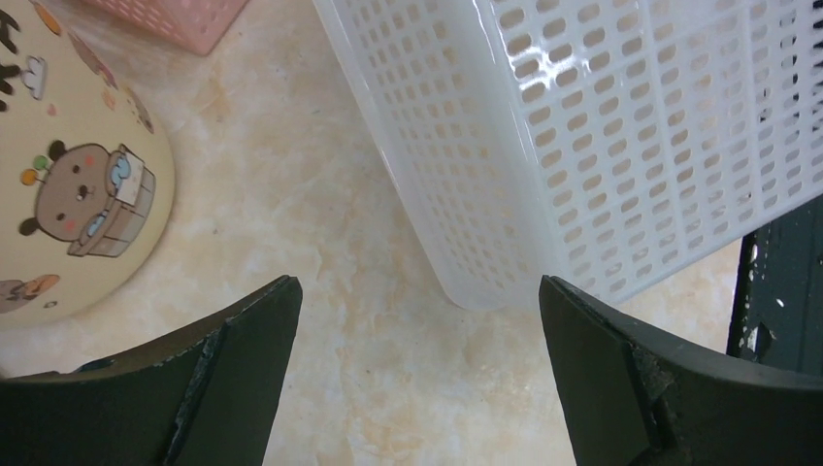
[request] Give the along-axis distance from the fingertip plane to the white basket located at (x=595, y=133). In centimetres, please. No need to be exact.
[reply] That'd be 6 centimetres.
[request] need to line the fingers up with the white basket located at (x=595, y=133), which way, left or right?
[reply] Easy: right.
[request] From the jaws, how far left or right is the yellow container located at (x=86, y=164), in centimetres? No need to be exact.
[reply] Should be 19 centimetres left.
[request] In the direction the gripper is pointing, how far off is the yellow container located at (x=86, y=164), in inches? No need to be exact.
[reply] 4 inches ahead.
